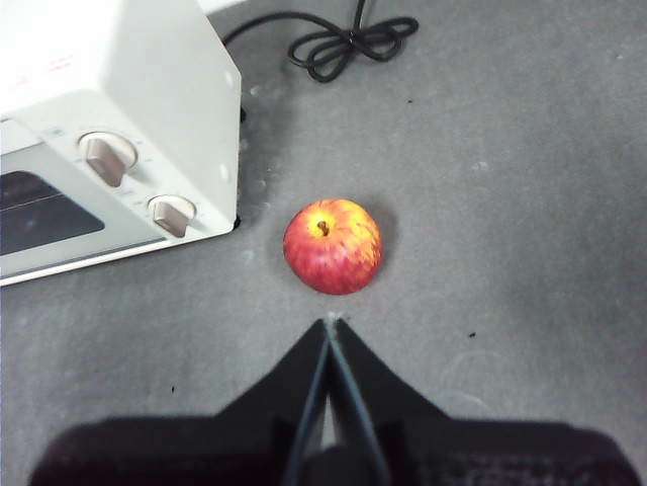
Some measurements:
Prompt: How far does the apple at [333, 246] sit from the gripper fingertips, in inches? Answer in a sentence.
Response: From the fingertips, the distance to the apple at [333, 246] comes to 8.0 in.

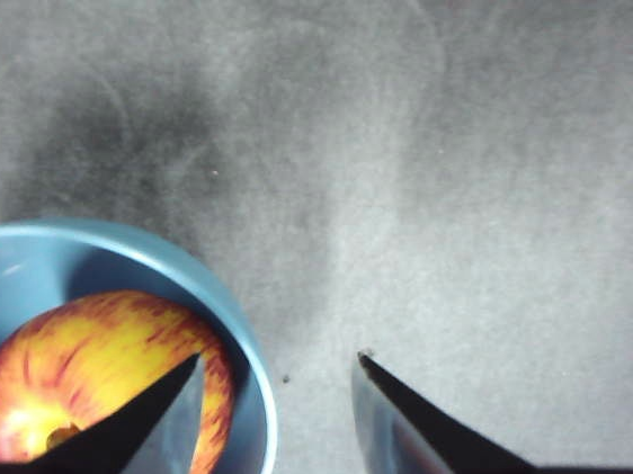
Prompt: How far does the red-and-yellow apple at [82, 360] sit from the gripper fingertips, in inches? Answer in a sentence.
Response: From the fingertips, the distance to the red-and-yellow apple at [82, 360] comes to 2.1 in.

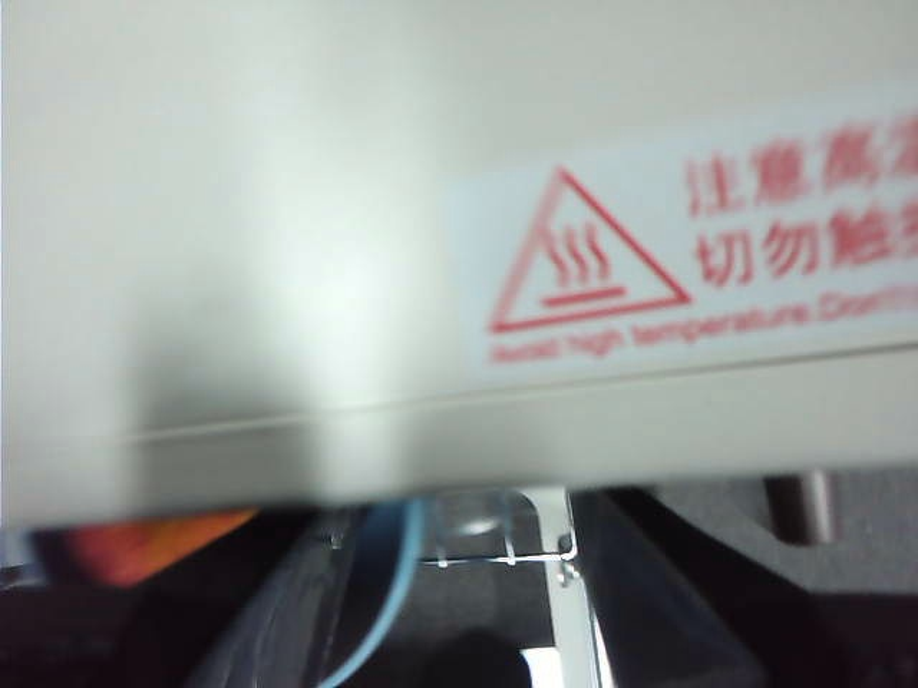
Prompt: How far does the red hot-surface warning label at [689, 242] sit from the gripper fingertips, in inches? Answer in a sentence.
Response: From the fingertips, the distance to the red hot-surface warning label at [689, 242] comes to 3.1 in.

